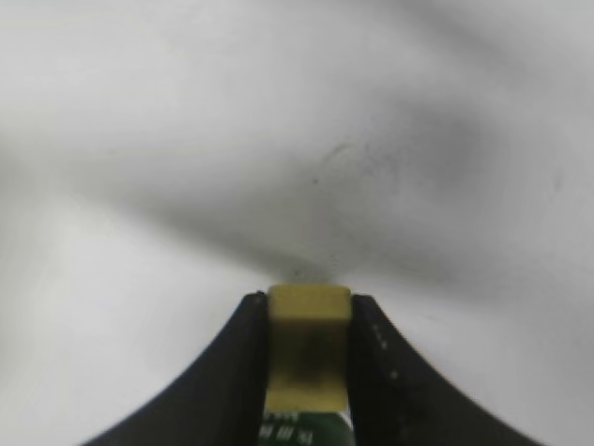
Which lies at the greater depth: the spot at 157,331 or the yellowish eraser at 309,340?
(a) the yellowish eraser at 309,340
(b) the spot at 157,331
b

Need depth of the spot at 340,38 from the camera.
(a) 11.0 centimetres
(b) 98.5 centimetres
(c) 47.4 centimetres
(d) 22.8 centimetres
a

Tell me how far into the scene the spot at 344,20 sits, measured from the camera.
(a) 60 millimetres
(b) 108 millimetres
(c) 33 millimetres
b

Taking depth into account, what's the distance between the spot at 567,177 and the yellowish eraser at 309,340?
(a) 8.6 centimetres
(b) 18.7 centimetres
a

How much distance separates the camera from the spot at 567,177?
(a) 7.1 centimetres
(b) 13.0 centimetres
b

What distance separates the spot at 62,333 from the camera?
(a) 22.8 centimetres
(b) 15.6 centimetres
b

